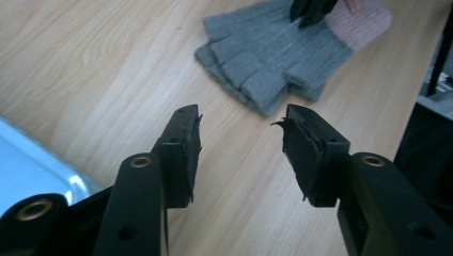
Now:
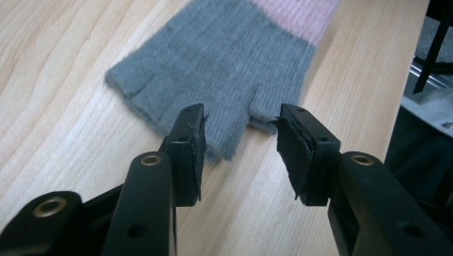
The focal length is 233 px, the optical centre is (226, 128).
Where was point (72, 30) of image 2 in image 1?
[169, 23]
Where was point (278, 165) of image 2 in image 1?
hidden
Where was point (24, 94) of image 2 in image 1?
[138, 63]
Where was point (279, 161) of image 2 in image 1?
hidden
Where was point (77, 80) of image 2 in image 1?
[172, 56]
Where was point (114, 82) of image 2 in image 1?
[199, 58]
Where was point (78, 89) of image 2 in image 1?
[173, 62]
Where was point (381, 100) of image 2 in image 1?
[400, 90]
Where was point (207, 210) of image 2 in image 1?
[262, 153]
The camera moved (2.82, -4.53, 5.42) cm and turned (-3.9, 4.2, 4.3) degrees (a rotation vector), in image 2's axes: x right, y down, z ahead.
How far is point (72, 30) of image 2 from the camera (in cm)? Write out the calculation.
Match in image 1: (169, 23)
Lens distortion: small
Without the rotation = (169, 23) rotated by (3.9, -4.2, -4.3) degrees = (139, 6)
Disparity in x = 139 - 72 = 67 px
Pixels from centre = 139 - 226 = -87 px
Depth = (focal length * move right - pixels from centre * move ahead) / disparity = (233 * 2.82 - (-87) * 5.42) / 67 = (657.06 - (-471.54)) / 67 = 1128.6 / 67 = 16.8 cm
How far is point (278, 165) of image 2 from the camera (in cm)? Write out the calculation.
Match in image 1: hidden, so can't triangulate
Depth: about 15.9 cm
